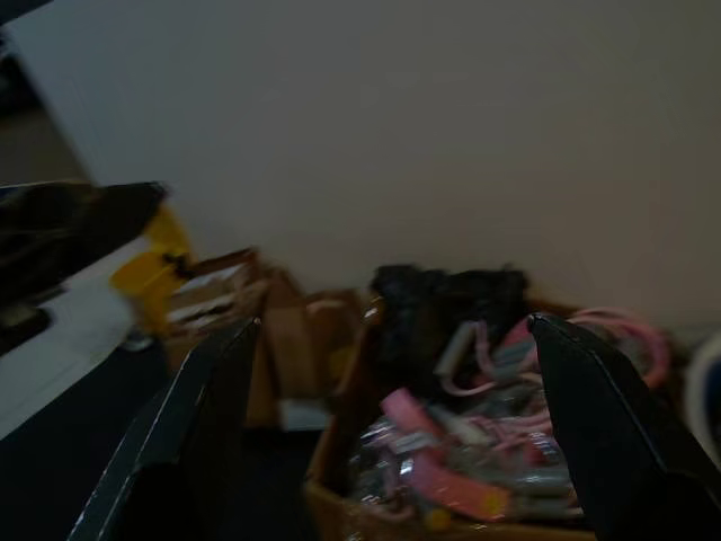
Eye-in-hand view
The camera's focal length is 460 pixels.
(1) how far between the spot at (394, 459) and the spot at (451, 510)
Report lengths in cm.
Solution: Roughly 8.9 centimetres.
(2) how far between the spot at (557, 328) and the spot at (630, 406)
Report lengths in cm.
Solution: Roughly 2.8 centimetres.
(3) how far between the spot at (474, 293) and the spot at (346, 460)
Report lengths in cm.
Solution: Roughly 33.7 centimetres.
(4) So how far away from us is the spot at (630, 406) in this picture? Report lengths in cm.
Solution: I'd estimate 7.3 centimetres.
